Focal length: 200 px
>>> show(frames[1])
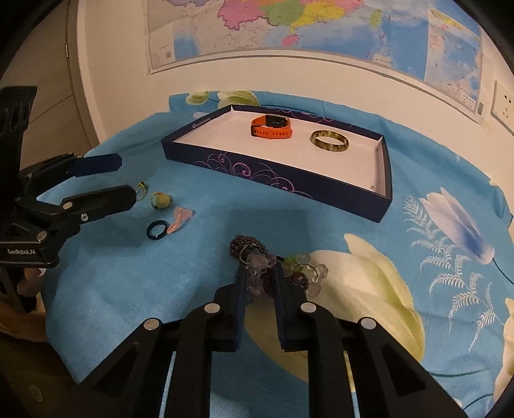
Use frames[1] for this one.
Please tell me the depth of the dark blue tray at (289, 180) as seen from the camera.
19.0 centimetres

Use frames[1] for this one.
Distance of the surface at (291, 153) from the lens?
25.3 centimetres

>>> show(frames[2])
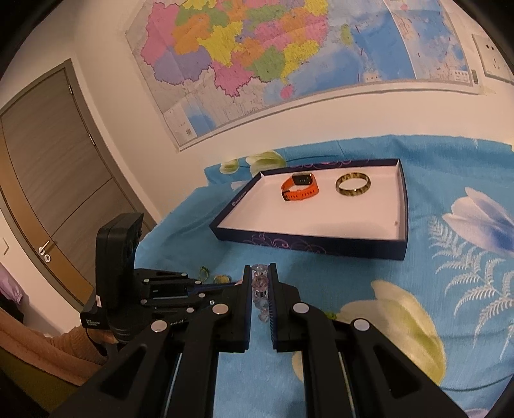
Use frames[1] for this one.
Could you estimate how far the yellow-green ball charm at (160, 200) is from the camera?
18.8 centimetres

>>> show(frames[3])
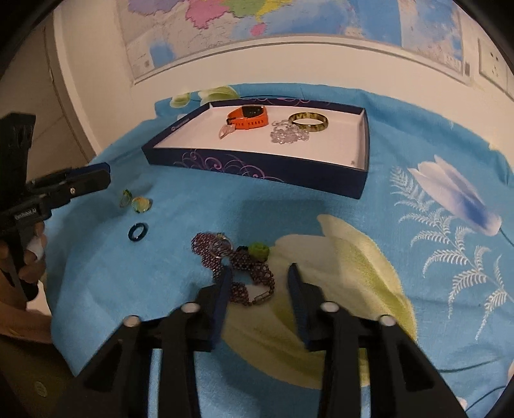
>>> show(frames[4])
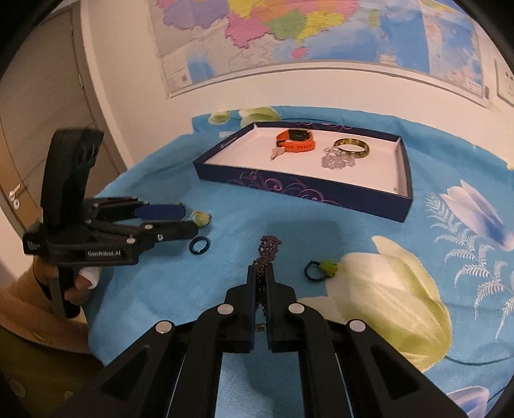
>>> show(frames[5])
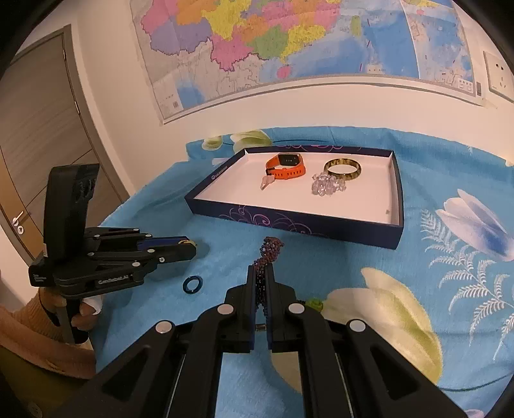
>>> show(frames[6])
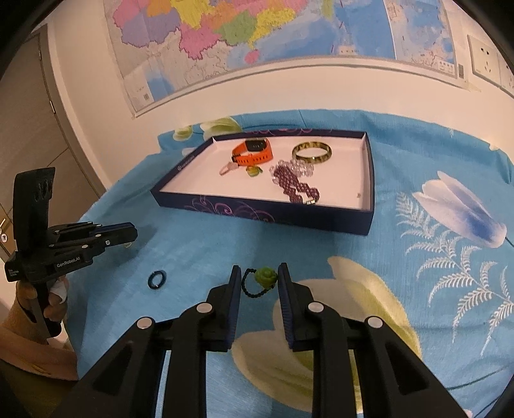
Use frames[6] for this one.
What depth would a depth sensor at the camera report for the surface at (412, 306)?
10.5 centimetres

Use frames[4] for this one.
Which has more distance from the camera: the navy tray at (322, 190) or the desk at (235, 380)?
the navy tray

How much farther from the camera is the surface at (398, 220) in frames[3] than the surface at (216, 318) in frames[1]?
6.6 centimetres

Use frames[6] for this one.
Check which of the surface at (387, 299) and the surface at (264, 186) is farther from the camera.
the surface at (264, 186)

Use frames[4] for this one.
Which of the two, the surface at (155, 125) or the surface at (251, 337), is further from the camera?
the surface at (155, 125)

